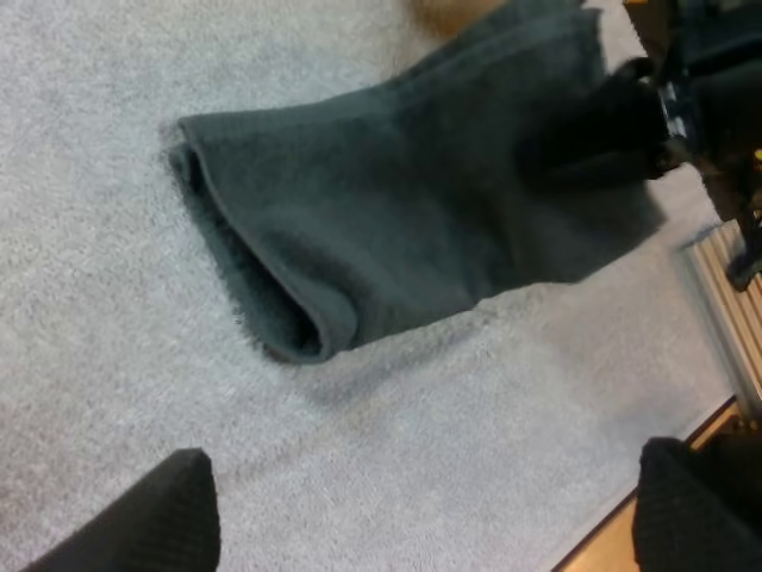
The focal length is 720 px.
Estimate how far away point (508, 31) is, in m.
0.368
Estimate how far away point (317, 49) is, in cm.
42.0
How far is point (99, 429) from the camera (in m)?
0.306
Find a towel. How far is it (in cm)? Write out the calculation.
Pixel: (363, 213)
Edge pixels: (383, 84), (464, 310)
Apparent size = sqrt((464 - 383)**2 + (310 - 84)**2) = 240 px
Real size ~ 14.1 cm
Distance from the camera = focal length * real size / apparent size = 720 * 14.1 / 240 = 42.3 cm
